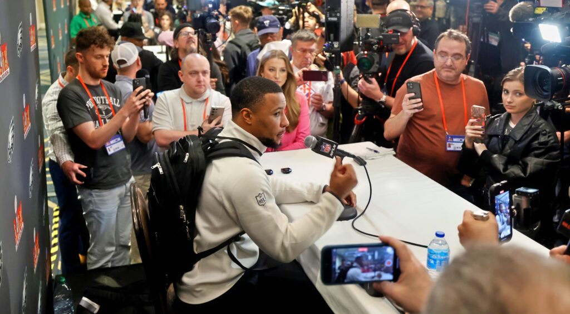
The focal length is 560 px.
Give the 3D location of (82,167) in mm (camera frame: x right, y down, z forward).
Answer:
(-1172, 58, 3232)

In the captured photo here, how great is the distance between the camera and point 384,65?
4.58 meters

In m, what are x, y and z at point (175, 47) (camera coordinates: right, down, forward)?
(-0.99, -0.99, 5.02)

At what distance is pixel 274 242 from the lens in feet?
6.84

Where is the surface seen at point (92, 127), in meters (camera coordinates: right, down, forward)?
(-1.12, -0.17, 3.24)

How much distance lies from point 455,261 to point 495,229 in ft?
3.57

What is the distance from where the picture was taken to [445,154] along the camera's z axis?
3.51 m

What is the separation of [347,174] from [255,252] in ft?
1.76

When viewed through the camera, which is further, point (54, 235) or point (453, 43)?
point (54, 235)

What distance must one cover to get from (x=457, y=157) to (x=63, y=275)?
2511 millimetres

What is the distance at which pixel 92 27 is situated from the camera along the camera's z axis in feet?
11.0

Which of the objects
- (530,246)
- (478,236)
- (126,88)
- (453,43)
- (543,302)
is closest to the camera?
(543,302)

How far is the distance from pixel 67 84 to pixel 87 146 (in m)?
0.39

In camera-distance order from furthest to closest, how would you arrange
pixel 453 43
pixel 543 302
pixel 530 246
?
pixel 453 43 → pixel 530 246 → pixel 543 302

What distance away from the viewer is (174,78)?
479cm

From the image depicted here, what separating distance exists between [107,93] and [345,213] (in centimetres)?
176

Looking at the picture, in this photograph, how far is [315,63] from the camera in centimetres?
516

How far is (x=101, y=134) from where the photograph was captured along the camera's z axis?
3227 millimetres

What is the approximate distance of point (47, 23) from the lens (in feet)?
19.6

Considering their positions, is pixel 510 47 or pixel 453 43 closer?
pixel 453 43

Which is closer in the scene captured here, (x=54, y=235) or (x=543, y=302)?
(x=543, y=302)

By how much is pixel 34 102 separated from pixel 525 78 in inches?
102

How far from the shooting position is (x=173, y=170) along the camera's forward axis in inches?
85.6
